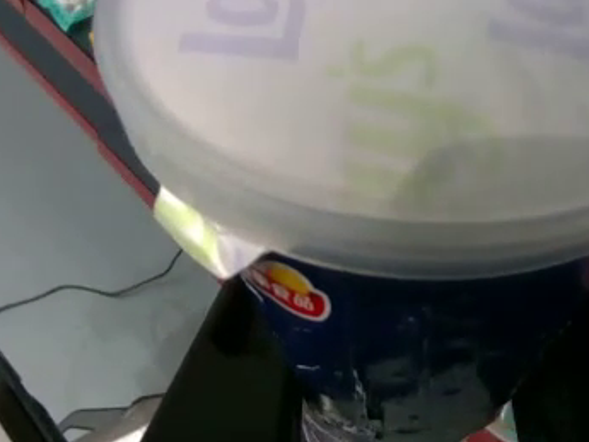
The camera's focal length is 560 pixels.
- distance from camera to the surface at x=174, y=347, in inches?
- 49.8 in.
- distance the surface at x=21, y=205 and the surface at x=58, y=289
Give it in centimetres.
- 25.5 cm.
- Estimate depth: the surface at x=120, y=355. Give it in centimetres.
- 128.5 cm.
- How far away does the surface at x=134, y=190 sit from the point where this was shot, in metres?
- 1.371 m.
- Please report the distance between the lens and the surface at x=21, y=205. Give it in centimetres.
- 146.3 cm.
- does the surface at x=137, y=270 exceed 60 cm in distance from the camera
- Yes.
